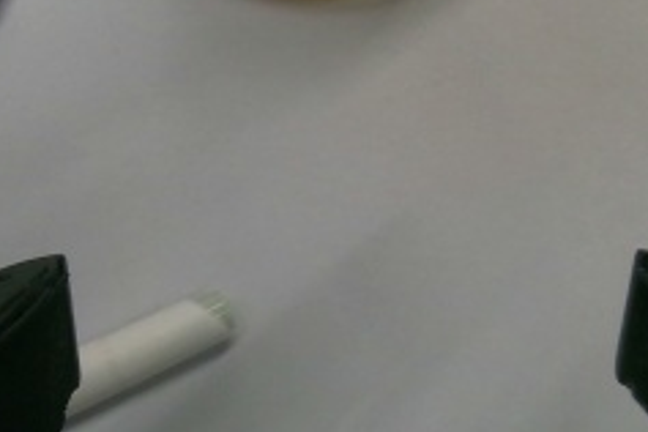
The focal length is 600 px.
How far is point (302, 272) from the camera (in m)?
0.16
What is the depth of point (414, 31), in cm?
20.6
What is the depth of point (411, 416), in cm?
14.3
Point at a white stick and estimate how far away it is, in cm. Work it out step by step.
Location: (190, 329)
Endpoints: (131, 324), (156, 376)
Size in pixels = √((156 - 131)² + (376 - 324)²) = 58 px
Actual size ≈ 1.3 cm
Distance = focal length × actual size / size in pixels = 600 × 1.3 / 58 = 13.4 cm
